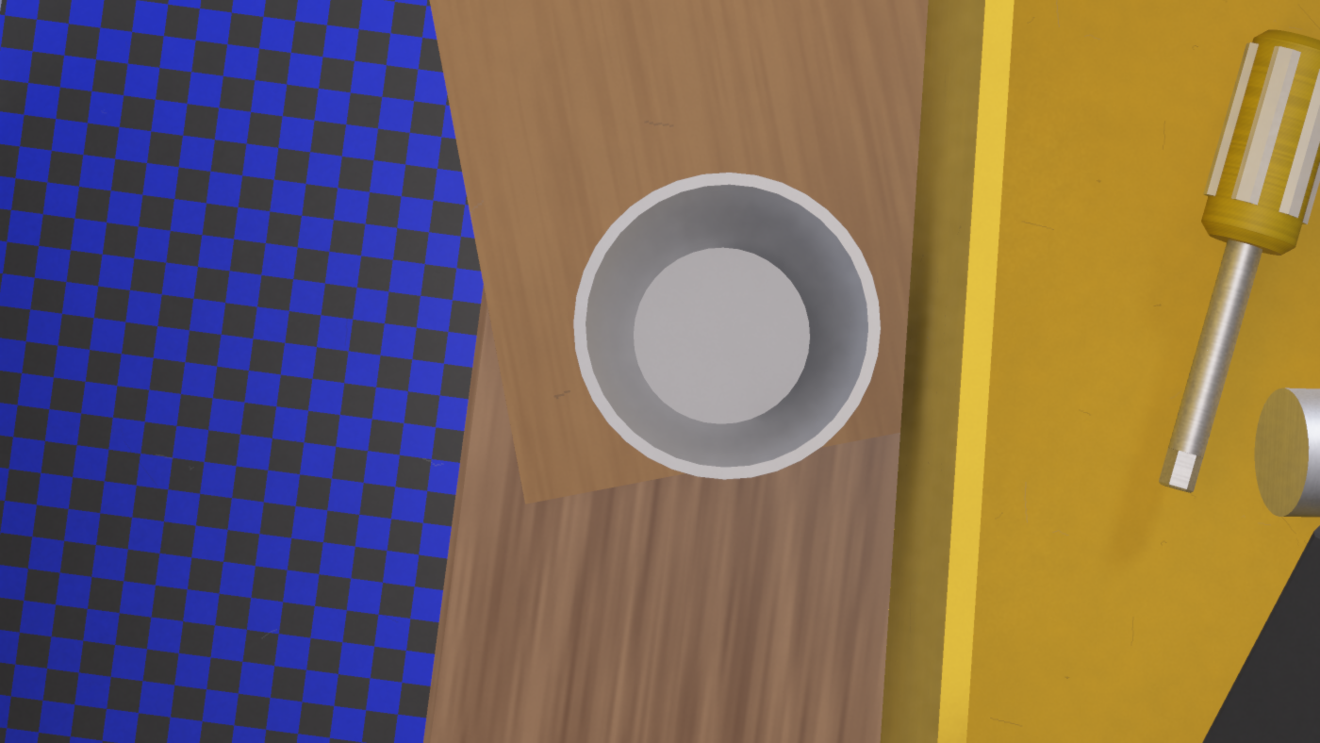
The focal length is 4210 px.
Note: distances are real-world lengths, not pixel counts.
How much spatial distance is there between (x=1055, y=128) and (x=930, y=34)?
1.79 inches

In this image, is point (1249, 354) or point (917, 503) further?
point (1249, 354)

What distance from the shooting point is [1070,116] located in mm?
1148

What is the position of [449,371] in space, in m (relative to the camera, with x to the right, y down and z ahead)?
(-0.096, 0.000, 1.925)

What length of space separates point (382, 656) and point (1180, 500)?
827 mm

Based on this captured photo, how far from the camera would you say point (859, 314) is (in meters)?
1.069

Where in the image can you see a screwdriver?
(1249, 215)

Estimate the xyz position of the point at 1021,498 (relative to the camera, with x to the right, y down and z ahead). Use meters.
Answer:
(0.098, 0.035, 1.145)

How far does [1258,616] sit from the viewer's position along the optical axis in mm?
1145

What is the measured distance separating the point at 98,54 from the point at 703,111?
2.710 ft

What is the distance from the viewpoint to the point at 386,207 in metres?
1.926

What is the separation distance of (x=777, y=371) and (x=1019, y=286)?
0.070m

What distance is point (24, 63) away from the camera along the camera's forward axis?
1.928 meters

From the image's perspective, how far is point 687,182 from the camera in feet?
3.473

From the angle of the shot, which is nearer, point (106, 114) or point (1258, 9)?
point (1258, 9)

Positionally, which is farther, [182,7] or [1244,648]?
[182,7]

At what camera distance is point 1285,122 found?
112.0 centimetres

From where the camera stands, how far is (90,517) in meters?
1.923
